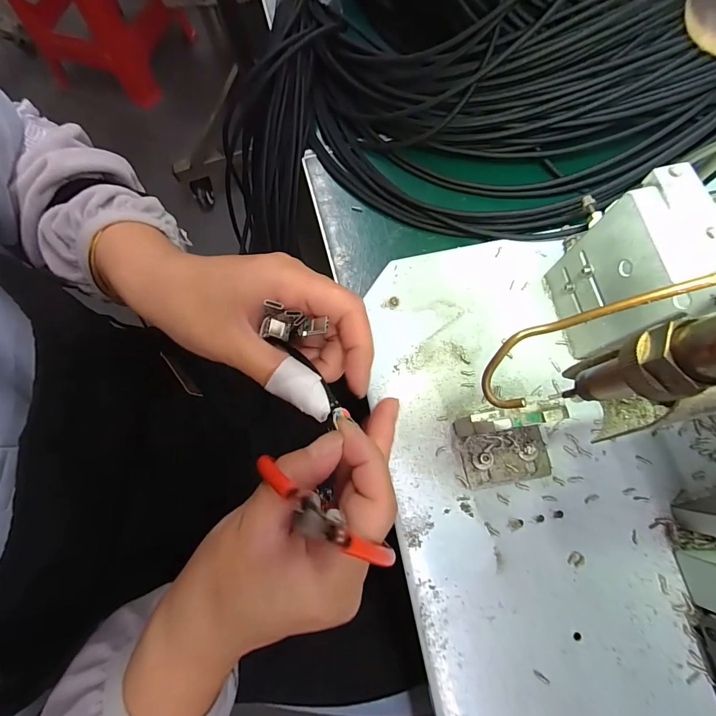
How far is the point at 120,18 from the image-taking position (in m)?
1.33

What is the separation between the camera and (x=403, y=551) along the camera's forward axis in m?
0.21

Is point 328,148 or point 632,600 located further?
point 328,148

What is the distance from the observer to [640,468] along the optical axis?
0.729 ft

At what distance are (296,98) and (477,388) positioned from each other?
25.9 cm

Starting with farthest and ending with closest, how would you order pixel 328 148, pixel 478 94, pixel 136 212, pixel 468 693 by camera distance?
pixel 328 148
pixel 478 94
pixel 136 212
pixel 468 693

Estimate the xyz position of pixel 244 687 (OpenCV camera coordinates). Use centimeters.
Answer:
(-12.0, 34.6, 39.3)

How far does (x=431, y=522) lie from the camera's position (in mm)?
215

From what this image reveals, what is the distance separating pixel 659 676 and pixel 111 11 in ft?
6.62

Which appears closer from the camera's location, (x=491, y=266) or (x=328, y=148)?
(x=491, y=266)

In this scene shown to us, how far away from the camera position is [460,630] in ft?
0.66

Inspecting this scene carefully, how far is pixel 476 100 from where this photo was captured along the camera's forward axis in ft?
0.84

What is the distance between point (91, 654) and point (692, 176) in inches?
14.21

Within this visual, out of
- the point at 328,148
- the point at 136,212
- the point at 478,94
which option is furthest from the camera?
the point at 328,148

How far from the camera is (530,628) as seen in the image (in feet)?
0.66

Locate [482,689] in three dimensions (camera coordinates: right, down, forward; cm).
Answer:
(6.4, 17.2, 19.4)

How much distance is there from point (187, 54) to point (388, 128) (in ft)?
5.27

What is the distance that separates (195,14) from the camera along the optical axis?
129.1 centimetres

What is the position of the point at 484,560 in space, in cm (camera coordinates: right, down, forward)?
(7.1, 11.4, 21.0)

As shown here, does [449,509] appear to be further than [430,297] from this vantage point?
No

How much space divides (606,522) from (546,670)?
0.08 m

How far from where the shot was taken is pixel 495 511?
0.22 metres

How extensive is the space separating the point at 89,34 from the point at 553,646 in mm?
1810
